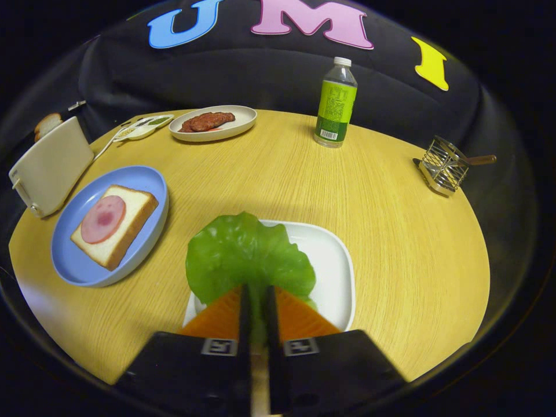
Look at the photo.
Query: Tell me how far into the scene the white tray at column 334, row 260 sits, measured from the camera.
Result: It's roughly 174 millimetres from the lens.
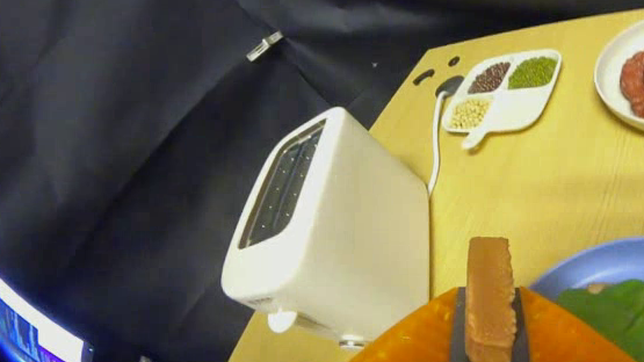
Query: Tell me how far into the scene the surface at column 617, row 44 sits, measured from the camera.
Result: It's roughly 314 millimetres from the lens.
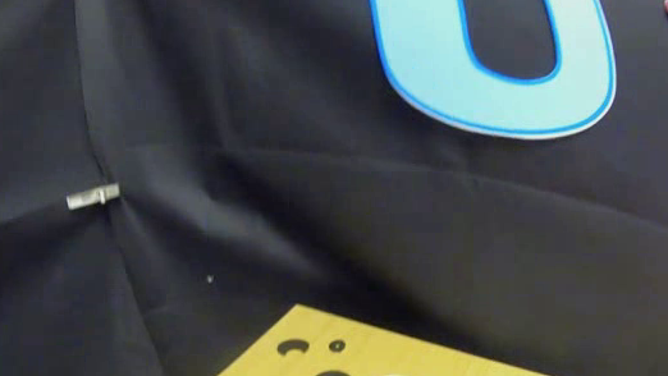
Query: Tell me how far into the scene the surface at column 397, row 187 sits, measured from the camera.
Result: It's roughly 582 millimetres from the lens.
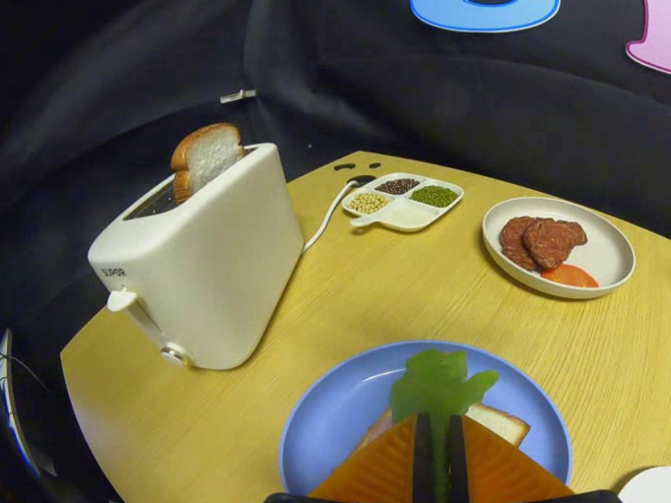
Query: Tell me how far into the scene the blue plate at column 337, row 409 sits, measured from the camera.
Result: It's roughly 223 millimetres from the lens.
